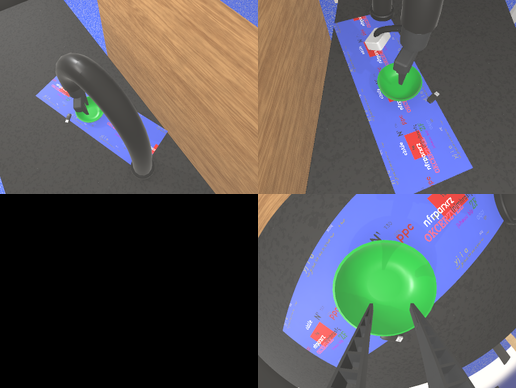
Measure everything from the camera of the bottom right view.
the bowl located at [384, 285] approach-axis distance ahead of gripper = 0.045m
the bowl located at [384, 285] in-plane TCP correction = left: 0.008m, then up: 0.006m
